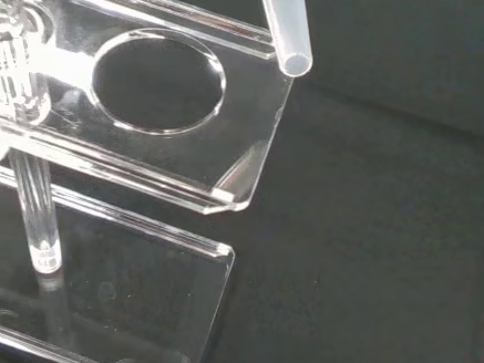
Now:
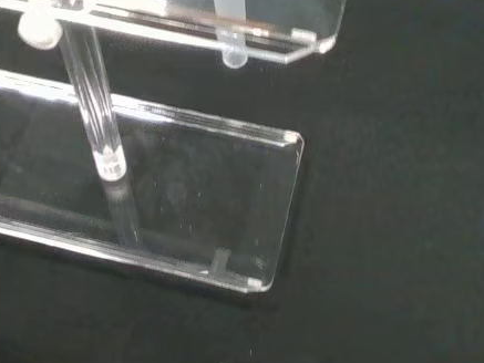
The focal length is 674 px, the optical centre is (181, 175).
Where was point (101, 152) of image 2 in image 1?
[38, 246]
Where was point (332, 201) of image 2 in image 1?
[255, 318]
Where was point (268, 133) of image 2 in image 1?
[202, 242]
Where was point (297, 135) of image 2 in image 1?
[229, 248]
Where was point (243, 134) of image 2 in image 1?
[178, 240]
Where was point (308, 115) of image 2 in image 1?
[242, 230]
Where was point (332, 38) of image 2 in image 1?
[247, 200]
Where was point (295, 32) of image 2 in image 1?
[215, 191]
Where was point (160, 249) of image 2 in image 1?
[82, 348]
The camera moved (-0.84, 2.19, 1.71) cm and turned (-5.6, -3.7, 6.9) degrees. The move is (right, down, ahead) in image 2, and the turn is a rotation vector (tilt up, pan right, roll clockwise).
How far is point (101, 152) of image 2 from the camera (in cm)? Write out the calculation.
Match in image 1: (38, 246)
Lens distortion: small
Corrected for the turn = (38, 246) rotated by (5.6, 3.7, -6.9) degrees = (89, 193)
Shift in y = 193 - 152 = 41 px
Pixels from centre = 193 - 175 = 18 px
Depth = (focal length * move down - pixels from centre * move ahead) / shift = (674 * 2.19 - 18 * 1.71) / 41 = (1476.06 - 30.78) / 41 = 1445.28 / 41 = 35.3 cm
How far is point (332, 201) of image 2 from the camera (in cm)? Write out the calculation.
Match in image 1: (255, 318)
Lens distortion: small
Corrected for the turn = (255, 318) rotated by (5.6, 3.7, -6.9) degrees = (311, 239)
Shift in y = 239 - 201 = 38 px
Pixels from centre = 239 - 175 = 64 px
Depth = (focal length * move down - pixels from centre * move ahead) / shift = (674 * 2.19 - 64 * 1.71) / 38 = (1476.06 - 109.44) / 38 = 1366.62 / 38 = 36.0 cm
